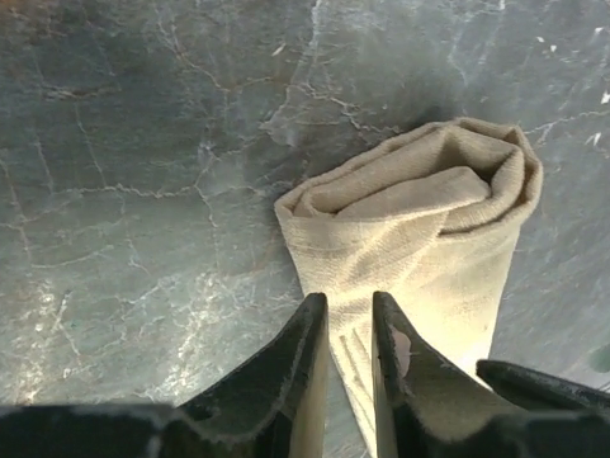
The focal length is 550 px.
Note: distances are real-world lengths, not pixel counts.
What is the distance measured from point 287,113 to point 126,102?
0.137 feet

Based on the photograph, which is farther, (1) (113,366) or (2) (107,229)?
(1) (113,366)

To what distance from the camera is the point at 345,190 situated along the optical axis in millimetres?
161

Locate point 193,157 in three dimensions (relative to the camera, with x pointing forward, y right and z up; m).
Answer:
(0.138, -0.027, 0.018)

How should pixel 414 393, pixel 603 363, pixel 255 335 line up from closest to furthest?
1. pixel 414 393
2. pixel 255 335
3. pixel 603 363

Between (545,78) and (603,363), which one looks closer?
(545,78)

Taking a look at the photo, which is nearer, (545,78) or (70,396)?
(70,396)

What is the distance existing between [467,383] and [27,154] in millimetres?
96

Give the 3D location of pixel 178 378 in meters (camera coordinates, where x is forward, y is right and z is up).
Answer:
(0.189, -0.042, -0.050)

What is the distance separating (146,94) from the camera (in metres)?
0.122

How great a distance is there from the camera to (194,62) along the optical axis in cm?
12.4

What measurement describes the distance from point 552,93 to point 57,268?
0.605ft

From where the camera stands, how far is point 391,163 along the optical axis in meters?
0.164

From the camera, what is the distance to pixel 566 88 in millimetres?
213

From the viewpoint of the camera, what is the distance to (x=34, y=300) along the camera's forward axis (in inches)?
5.48

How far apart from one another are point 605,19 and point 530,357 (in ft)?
0.977

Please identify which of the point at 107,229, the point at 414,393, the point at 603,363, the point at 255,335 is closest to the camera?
the point at 414,393

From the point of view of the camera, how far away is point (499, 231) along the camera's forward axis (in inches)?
7.03

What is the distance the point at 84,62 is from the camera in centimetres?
11.2

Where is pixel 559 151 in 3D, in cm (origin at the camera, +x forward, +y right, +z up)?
(24.3, 11.8, 3.6)

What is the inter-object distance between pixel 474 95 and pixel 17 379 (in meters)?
0.163

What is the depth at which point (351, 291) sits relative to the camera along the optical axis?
0.172 meters

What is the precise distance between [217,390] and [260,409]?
0.012 metres
